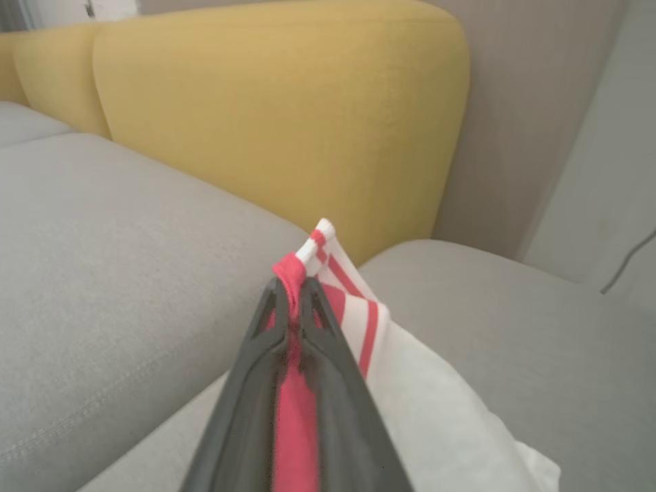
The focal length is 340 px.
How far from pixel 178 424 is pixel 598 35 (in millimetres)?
781

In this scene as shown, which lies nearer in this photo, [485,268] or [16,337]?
[16,337]

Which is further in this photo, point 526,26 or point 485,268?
point 526,26

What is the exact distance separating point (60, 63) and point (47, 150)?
58.1 cm

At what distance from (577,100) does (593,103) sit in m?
0.030

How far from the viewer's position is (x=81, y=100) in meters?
1.191

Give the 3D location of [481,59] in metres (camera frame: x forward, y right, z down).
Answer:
(0.650, 0.281, -0.342)

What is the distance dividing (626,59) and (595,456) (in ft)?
2.007

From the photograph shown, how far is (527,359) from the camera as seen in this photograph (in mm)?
328

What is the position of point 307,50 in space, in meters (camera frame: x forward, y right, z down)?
(0.533, -0.033, -0.306)

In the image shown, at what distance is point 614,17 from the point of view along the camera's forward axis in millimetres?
533

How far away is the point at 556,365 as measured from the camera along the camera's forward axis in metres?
0.324

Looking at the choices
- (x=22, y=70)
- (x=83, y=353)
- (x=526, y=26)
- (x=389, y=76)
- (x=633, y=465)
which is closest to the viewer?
(x=633, y=465)

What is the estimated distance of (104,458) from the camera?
30.8 cm

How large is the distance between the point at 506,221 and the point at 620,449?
546 mm

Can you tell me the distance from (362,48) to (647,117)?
49.1 centimetres

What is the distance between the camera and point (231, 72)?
643mm

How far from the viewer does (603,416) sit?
0.281 metres

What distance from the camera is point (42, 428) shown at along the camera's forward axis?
0.288 metres

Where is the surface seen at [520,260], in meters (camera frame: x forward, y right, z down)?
(0.764, 0.416, 0.032)

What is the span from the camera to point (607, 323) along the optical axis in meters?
0.384

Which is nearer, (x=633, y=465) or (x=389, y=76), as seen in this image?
(x=633, y=465)

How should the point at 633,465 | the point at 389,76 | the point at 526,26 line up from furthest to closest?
1. the point at 526,26
2. the point at 389,76
3. the point at 633,465
